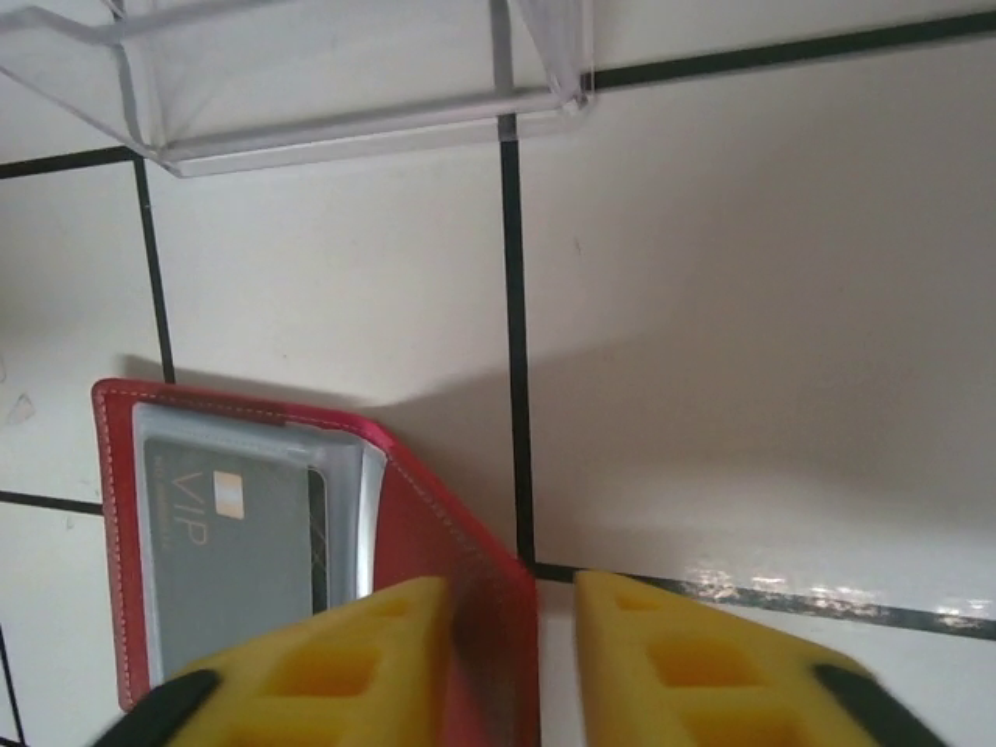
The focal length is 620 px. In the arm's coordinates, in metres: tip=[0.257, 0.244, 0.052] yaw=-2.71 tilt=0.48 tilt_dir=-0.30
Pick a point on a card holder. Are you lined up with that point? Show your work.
Card holder: pixel (299, 470)
Where the gripper would land: (579, 514)
Error right in the image ≈ -0.059 m
Error up in the image ≈ 0.007 m
Image right, in the arm's axes = (cos(yaw), sin(yaw)) = (cos(-2.71), sin(-2.71)) = (-0.908, -0.418)
Image up, in the arm's axes = (-sin(yaw), cos(yaw)) = (0.418, -0.908)
Move = error right * image right + error up * image up = -0.059 * (-0.908, -0.418) + 0.007 * (0.418, -0.908) = (0.056, 0.018) m
New position = tip + move = (0.257, 0.244) + (0.056, 0.018) = (0.313, 0.262) m
Length of the move = sqrt(0.056^2 + 0.018^2) = 0.059 m
Lined up (within 0.02 m)? 0.059 >= 0.02, so no
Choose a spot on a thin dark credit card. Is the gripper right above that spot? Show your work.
Thin dark credit card: pixel (234, 548)
Where the gripper would land: (579, 514)
Error right in the image ≈ -0.081 m
Error up in the image ≈ -0.013 m
Image right, in the arm's axes = (cos(yaw), sin(yaw)) = (cos(-2.71), sin(-2.71)) = (-0.908, -0.418)
Image up, in the arm's axes = (-sin(yaw), cos(yaw)) = (0.418, -0.908)
Move = error right * image right + error up * image up = -0.081 * (-0.908, -0.418) + (-0.013) * (0.418, -0.908) = (0.068, 0.046) m
New position = tip + move = (0.257, 0.244) + (0.068, 0.046) = (0.325, 0.290) m
Length of the move = sqrt(0.068^2 + 0.046^2) = 0.082 m
Lined up (within 0.02 m)? 0.082 >= 0.02, so no
